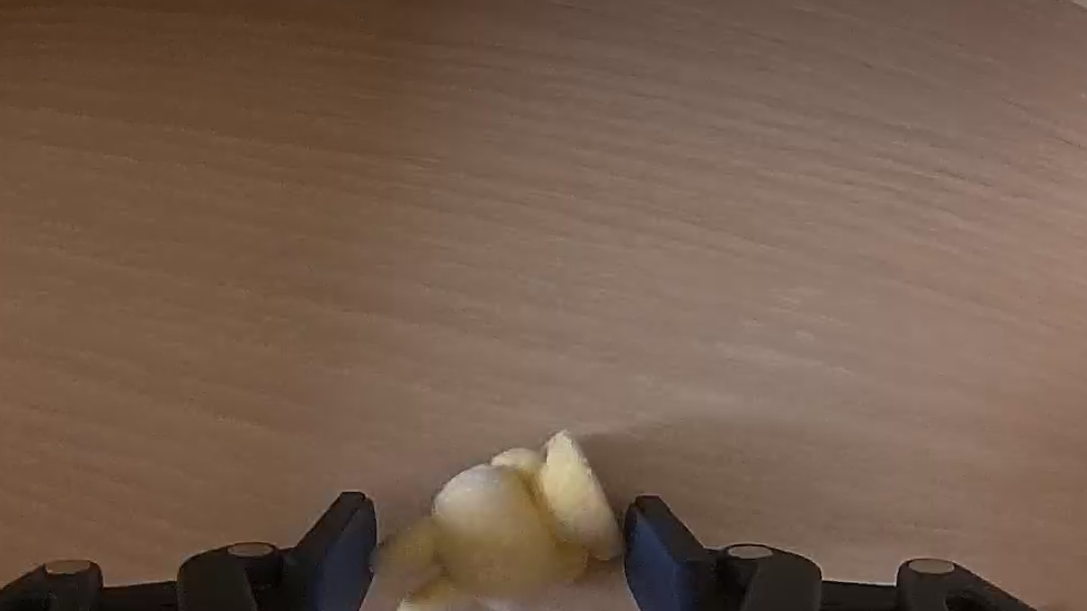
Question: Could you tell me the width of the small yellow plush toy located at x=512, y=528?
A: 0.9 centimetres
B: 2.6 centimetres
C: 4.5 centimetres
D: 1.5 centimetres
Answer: B

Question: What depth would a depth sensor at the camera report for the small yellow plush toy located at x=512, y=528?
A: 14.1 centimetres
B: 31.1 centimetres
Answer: A

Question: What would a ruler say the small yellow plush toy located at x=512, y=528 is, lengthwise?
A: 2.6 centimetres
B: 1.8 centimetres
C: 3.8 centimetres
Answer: C

